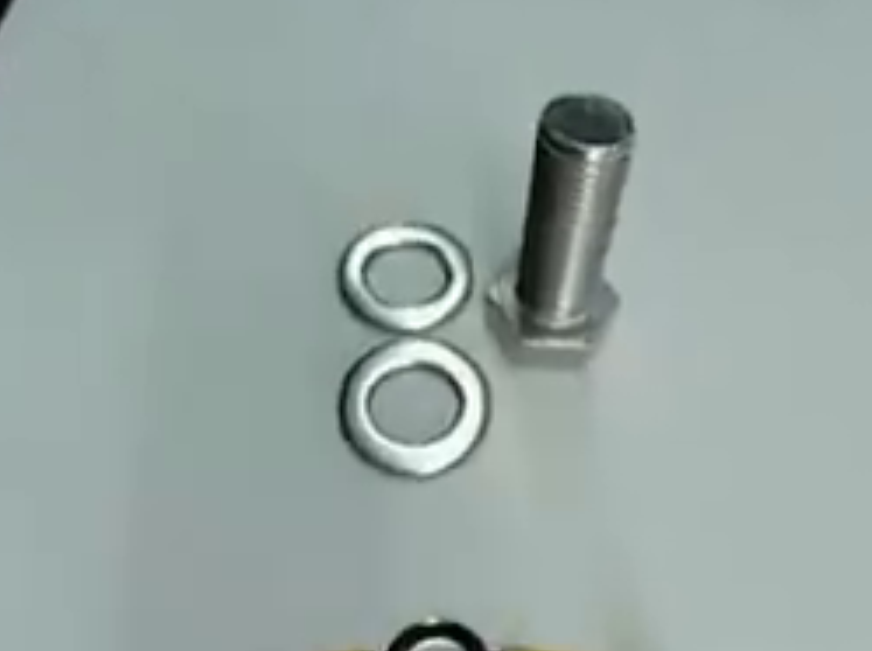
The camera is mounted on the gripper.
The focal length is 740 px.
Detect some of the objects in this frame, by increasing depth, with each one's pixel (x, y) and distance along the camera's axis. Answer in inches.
large silver bolt: [555, 306]; 6.6 in
silver metal washer: [376, 365]; 7.2 in
silver metal washer: [418, 320]; 7.5 in

